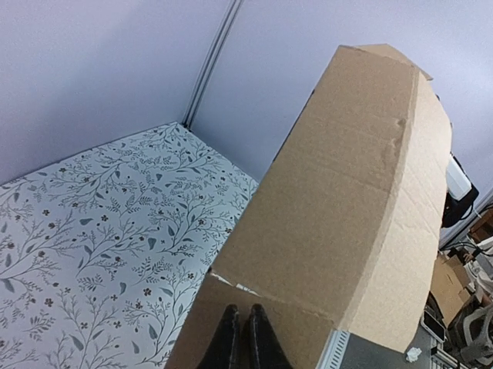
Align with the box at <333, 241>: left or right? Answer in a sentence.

To bring the tool in line with the box at <333, 241>, nudge it right.

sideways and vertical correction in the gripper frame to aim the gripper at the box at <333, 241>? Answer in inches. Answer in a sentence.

The in-plane displacement from the gripper axis to the box at <333, 241> amounts to 1.4 inches right and 0.8 inches up.

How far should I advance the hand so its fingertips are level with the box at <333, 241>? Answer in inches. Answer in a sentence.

To be level with the box at <333, 241>, the gripper must still advance 0.8 inches.

